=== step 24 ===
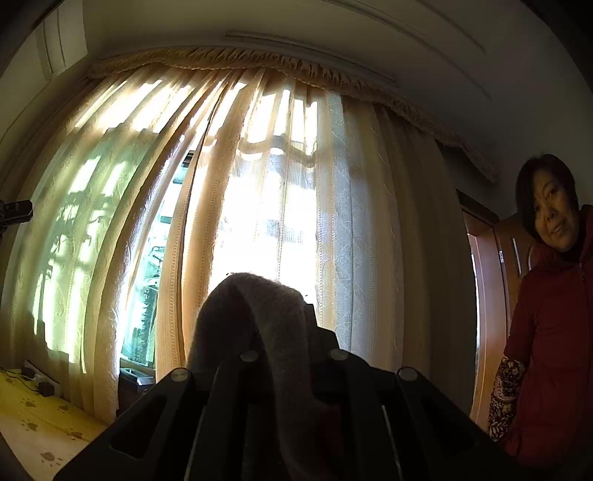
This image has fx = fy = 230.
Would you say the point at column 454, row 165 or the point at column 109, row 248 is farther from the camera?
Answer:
The point at column 454, row 165
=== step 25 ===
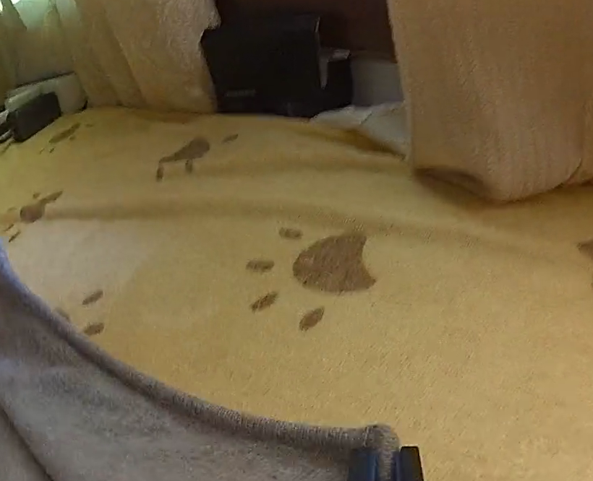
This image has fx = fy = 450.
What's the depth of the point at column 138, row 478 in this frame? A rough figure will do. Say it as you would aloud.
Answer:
One hundred twenty-two millimetres
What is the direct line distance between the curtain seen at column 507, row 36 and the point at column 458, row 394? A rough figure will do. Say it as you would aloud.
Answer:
One hundred seventy millimetres
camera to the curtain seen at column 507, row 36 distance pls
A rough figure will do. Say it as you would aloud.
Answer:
One hundred eighty-four millimetres
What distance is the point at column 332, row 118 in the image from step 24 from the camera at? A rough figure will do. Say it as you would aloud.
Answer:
Eight hundred thirty-nine millimetres
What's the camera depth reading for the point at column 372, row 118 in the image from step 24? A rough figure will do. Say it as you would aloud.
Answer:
Nine hundred sixty-eight millimetres
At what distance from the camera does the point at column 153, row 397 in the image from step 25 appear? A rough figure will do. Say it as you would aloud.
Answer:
One hundred forty-nine millimetres
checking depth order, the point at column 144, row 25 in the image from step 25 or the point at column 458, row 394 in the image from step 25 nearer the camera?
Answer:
The point at column 458, row 394 in the image from step 25
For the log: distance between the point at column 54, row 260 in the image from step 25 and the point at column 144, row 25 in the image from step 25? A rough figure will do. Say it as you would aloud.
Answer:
One hundred ninety-six millimetres
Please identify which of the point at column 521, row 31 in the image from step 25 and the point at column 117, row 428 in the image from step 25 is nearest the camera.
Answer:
The point at column 117, row 428 in the image from step 25
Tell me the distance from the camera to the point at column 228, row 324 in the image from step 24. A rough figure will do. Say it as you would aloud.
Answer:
One hundred millimetres
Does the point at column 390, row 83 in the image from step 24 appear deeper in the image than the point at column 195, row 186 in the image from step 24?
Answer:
Yes
